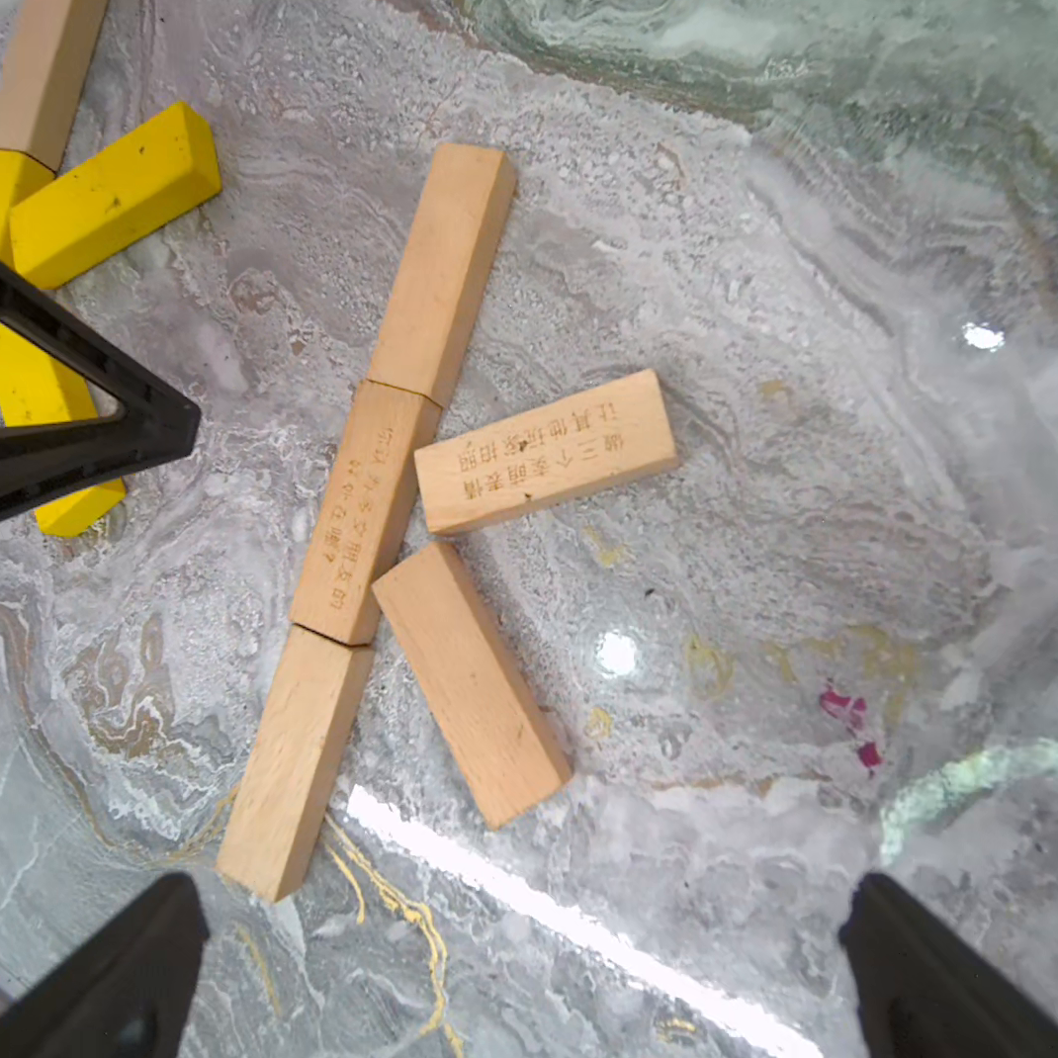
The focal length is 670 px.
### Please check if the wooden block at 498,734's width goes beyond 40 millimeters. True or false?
false

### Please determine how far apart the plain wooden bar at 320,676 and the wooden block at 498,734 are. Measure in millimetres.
Roughly 60 millimeters.

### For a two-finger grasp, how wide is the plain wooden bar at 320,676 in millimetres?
I'd put it at 28 millimeters.

